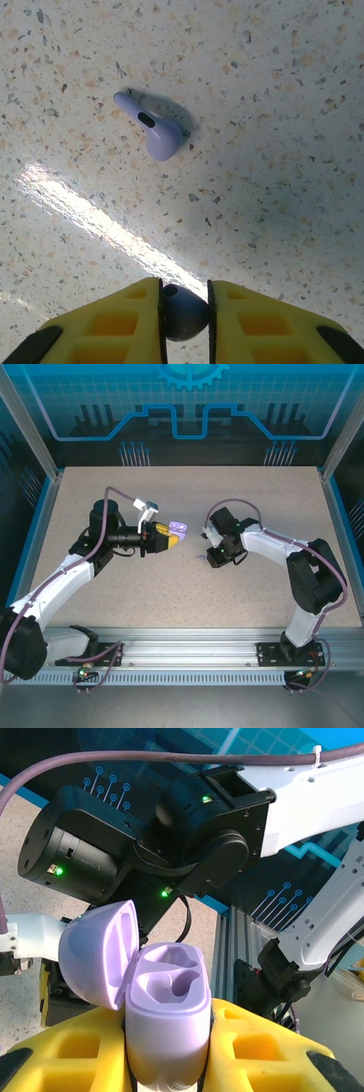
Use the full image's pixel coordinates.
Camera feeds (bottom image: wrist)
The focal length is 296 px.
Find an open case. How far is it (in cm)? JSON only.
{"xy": [169, 994], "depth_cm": 7.7}
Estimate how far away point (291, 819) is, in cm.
21.9
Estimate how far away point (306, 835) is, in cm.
23.9
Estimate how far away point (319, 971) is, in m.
0.44
